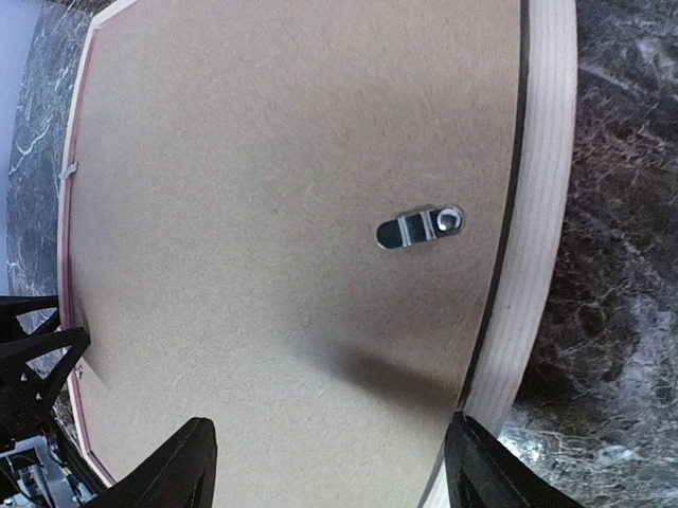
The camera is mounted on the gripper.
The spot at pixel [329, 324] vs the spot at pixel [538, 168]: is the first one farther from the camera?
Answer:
yes
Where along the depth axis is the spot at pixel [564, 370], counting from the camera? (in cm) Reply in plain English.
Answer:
Roughly 9.8 cm.
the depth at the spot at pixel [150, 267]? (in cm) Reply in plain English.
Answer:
The spot at pixel [150, 267] sits about 18.7 cm away.
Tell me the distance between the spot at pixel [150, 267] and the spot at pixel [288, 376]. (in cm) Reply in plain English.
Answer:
10.4 cm or so.
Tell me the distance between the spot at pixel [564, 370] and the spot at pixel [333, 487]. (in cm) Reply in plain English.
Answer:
I get 10.6 cm.
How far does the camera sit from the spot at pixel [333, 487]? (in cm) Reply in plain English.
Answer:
Maybe 13.7 cm.
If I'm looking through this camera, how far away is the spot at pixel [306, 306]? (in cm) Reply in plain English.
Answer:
The depth is 13.6 cm.
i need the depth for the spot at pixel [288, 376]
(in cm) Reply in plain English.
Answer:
Around 14.3 cm.
